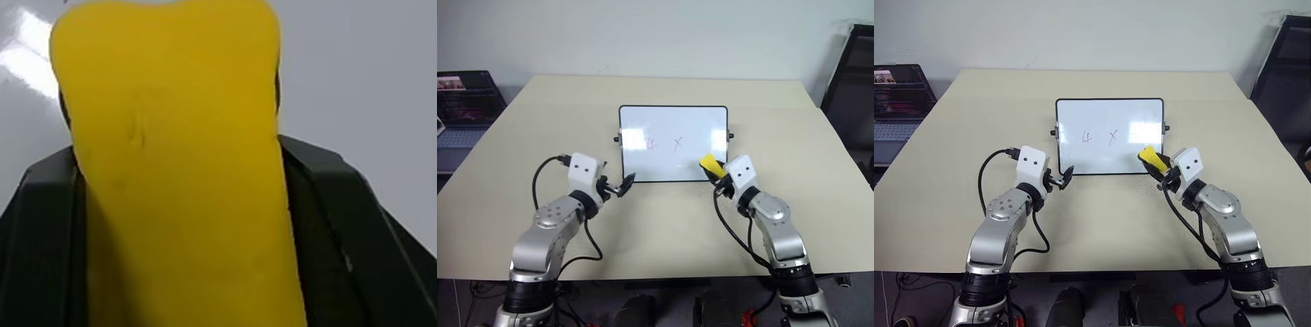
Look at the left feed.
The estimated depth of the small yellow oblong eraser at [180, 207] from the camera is 3.2 inches.
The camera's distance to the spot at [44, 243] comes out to 2.8 inches.
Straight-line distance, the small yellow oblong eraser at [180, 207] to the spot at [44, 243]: 0.7 inches.
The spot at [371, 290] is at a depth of 2.7 inches.
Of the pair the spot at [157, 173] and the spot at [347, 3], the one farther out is the spot at [347, 3].
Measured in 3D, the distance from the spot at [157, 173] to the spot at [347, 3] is 5.2 inches.
